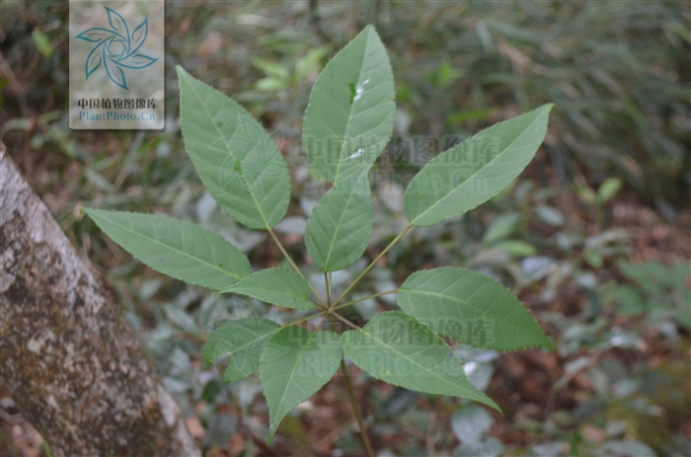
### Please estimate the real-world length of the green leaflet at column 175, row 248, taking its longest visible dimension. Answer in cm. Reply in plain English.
Approximately 9.5 cm.

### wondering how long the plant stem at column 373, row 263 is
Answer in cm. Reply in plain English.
I'd say 6.5 cm.

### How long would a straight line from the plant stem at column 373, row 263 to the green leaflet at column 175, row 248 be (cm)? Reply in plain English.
It's about 11.0 cm.

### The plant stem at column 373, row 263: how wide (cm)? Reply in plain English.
I'd say 0.2 cm.

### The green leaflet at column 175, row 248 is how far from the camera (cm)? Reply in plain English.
Its depth is about 36.4 cm.

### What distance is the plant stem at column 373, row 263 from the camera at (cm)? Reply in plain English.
The depth is 37.9 cm.

